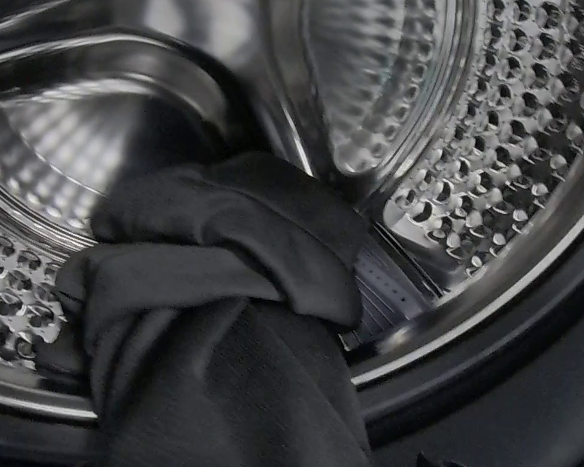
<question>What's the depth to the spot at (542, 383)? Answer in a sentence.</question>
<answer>It's 9.3 cm away.</answer>
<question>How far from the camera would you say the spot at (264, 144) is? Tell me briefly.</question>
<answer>Estimated at 26.6 cm.</answer>
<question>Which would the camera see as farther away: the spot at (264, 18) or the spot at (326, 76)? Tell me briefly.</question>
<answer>The spot at (326, 76).</answer>
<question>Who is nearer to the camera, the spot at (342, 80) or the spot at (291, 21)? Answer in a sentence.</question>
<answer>The spot at (291, 21) is nearer the lens.</answer>
